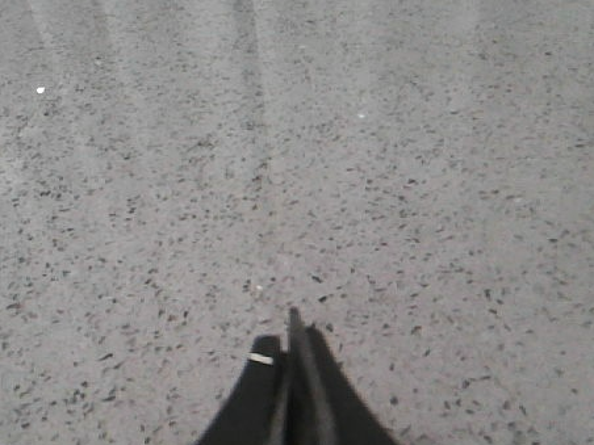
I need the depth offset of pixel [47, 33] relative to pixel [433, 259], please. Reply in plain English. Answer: About 17.2 centimeters further away.
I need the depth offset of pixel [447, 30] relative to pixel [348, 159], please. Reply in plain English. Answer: About 9.0 centimeters further away.
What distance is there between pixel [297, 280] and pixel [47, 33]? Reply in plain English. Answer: About 26.1 centimeters.
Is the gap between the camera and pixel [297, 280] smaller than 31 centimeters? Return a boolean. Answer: True
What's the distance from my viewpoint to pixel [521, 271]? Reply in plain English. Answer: I'd say 19.3 centimeters.
